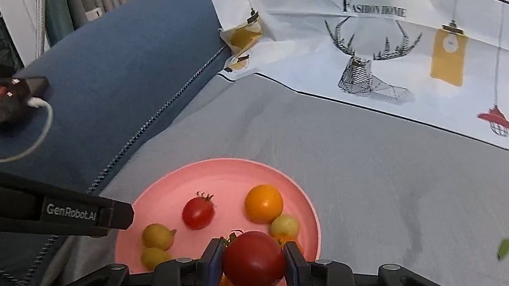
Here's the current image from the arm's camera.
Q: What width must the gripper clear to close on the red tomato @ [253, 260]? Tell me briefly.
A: The true width of the red tomato @ [253, 260] is 0.027 m.
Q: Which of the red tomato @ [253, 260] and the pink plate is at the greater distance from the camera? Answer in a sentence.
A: Of the red tomato @ [253, 260] and the pink plate, the one sitting further away is the pink plate.
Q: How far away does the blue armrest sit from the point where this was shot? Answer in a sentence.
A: Looking through the camera, the blue armrest is about 0.357 m away.
